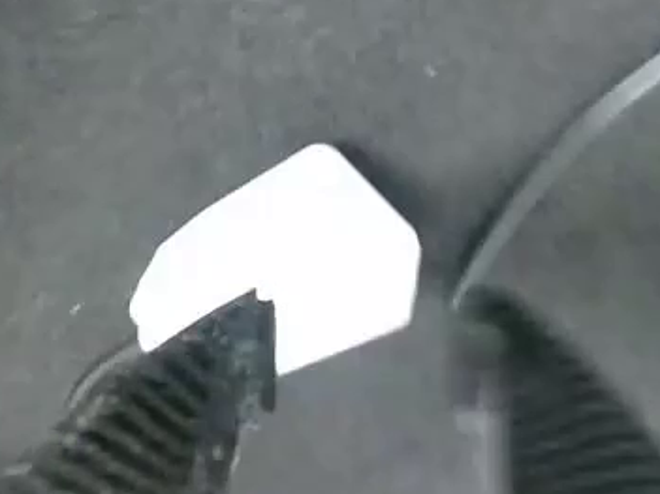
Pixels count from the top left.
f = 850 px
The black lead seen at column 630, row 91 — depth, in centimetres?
Estimated at 13.6 centimetres.
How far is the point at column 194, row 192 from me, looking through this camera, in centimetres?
I'd say 16.2 centimetres.
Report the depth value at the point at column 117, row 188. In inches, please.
Roughly 6.4 inches from the viewpoint.
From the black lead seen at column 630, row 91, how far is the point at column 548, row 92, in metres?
Looks like 0.013 metres.
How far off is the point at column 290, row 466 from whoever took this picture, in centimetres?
Somewhere near 21.2 centimetres.
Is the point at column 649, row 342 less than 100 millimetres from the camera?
No
